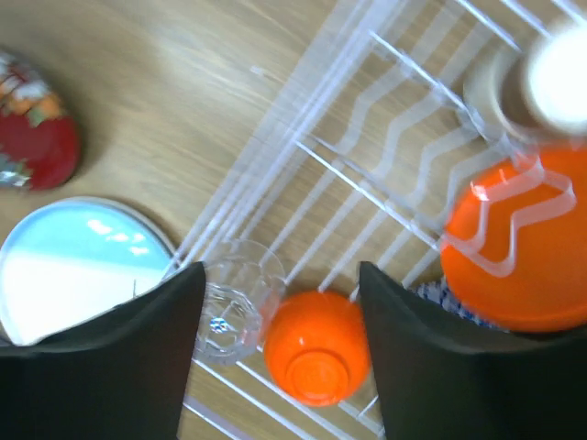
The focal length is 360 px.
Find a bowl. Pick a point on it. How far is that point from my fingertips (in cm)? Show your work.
Where the fingertips would meet: at (281, 269), depth: about 14.9 cm
Bowl: at (316, 353), depth: about 30.4 cm
Forward = object depth - fingertip depth = 30.4 - 14.9 = 15.5 cm
Right of the fingertips: about 2.4 cm
Down from the fingertips: about 9.2 cm
Total distance = sqrt(forward^2 + right^2 + down^2) = sqrt(15.5^2 + 2.4^2 + 9.2^2) = 18.2 cm
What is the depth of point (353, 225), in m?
0.357
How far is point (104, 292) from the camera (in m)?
0.383
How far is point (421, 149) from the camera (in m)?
0.338
